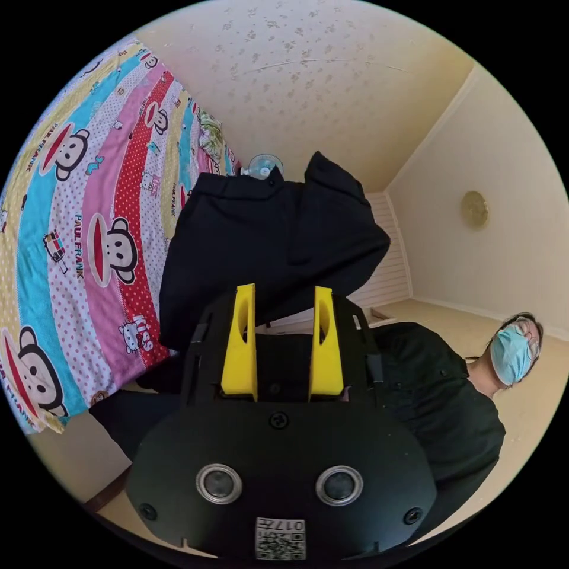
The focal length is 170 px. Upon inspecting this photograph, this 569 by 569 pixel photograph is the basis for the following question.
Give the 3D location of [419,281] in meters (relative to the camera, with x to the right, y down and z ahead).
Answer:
(2.217, -0.142, 2.270)

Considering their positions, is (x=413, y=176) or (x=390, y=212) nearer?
(x=413, y=176)

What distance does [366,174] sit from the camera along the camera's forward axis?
6.336 feet

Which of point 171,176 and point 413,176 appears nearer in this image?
point 171,176

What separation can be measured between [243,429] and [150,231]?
604mm

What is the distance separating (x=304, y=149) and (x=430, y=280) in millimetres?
2424

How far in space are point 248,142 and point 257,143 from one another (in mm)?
89

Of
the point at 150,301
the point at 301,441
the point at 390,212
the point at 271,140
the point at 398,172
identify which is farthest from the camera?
the point at 390,212

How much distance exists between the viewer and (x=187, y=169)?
0.600m

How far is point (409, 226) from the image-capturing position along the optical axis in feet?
7.126

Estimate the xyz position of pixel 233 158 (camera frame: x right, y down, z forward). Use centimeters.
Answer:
(-49.1, -121.9, 121.9)

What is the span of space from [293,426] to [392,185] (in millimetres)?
3325

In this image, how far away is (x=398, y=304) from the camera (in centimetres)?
251.5

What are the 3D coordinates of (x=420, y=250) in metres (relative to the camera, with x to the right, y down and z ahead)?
(2.050, -0.612, 2.041)

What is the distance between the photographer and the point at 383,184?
2218 millimetres

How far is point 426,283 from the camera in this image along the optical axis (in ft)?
6.808

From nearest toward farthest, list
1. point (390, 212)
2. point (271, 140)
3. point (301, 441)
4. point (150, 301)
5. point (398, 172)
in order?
point (301, 441) → point (150, 301) → point (271, 140) → point (398, 172) → point (390, 212)

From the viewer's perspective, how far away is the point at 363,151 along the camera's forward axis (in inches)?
55.89

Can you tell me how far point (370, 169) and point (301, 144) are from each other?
1174 mm

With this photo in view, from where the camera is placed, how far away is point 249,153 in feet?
4.160

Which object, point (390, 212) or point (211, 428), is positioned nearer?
point (211, 428)

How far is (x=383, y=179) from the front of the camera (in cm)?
206.1

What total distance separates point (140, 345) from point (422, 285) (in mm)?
3223
